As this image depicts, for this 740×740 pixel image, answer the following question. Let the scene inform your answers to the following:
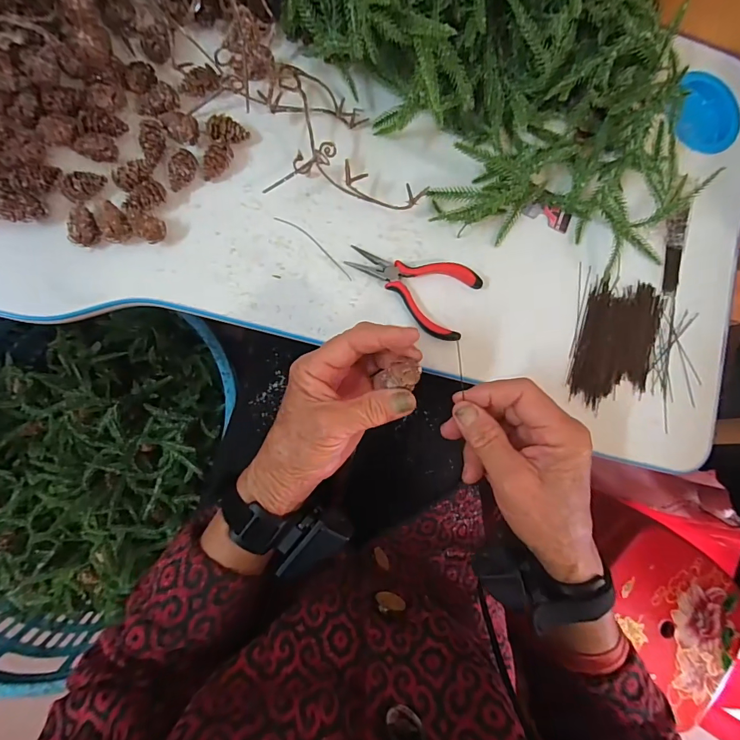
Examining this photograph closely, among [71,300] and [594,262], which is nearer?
[71,300]

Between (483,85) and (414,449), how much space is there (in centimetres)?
36.2

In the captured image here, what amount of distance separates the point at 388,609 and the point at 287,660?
8.0cm

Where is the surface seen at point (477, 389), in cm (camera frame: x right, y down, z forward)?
(7.3, 1.3, 28.0)

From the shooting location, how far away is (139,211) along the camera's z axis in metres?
0.35

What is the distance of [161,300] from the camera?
371 mm

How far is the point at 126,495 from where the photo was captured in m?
0.66

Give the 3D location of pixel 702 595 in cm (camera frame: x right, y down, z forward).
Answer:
(51.4, 35.0, 64.4)

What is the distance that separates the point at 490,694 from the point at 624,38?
51.0cm

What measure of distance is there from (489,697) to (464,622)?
160 mm

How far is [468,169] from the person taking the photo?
0.42 m

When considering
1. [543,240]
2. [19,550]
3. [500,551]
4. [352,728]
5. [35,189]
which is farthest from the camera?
[19,550]

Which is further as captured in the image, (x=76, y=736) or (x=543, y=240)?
(x=543, y=240)

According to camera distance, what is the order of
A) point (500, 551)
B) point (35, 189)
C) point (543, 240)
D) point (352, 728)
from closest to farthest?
point (352, 728)
point (500, 551)
point (35, 189)
point (543, 240)

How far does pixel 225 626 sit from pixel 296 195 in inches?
14.42

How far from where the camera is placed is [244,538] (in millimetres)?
303

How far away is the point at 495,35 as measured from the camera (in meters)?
0.38

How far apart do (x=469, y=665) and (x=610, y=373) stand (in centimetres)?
30.1

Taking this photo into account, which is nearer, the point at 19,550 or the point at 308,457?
the point at 308,457

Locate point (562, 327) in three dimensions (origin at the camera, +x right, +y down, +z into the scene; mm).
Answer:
(195, -43, 422)

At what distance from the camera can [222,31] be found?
395mm

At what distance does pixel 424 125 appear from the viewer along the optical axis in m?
0.42

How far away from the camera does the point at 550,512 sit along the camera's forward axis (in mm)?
251
